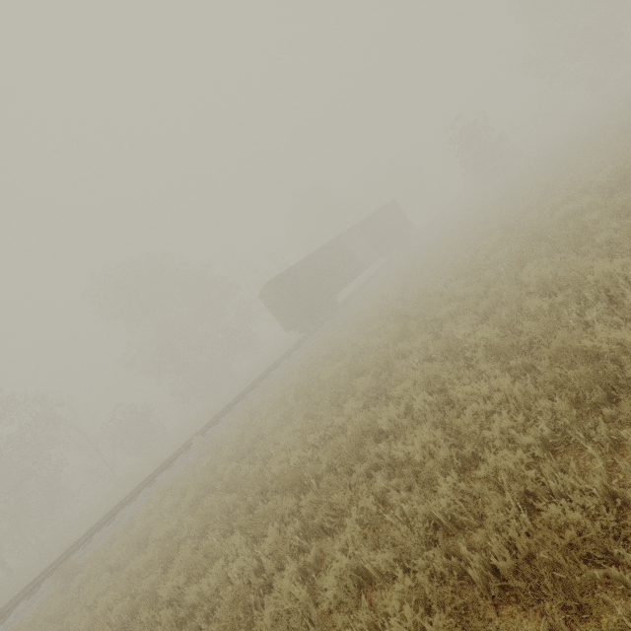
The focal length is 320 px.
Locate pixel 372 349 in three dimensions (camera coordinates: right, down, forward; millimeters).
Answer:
(1975, 1185, 10992)

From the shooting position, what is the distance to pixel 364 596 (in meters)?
3.31

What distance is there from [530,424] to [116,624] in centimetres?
793

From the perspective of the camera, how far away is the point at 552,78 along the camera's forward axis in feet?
107

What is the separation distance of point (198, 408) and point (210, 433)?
24.6 metres

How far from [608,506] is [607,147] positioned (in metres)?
14.6

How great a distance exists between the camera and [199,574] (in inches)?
234

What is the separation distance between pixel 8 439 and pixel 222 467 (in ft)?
78.6

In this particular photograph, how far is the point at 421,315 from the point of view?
10.1m

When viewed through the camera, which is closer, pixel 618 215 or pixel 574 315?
pixel 574 315

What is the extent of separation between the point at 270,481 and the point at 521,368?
584 centimetres

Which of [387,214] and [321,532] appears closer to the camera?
[321,532]

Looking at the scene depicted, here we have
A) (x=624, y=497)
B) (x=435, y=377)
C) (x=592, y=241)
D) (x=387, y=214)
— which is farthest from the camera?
(x=387, y=214)

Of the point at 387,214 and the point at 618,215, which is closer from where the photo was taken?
the point at 618,215

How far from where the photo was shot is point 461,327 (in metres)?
7.62

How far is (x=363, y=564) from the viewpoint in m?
3.73

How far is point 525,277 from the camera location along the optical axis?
21.7 feet

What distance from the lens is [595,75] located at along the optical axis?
2988cm

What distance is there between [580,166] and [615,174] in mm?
6097

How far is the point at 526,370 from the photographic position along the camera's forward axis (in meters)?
4.96

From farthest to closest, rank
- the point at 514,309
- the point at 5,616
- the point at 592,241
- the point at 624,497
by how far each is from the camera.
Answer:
the point at 5,616 > the point at 592,241 > the point at 514,309 > the point at 624,497
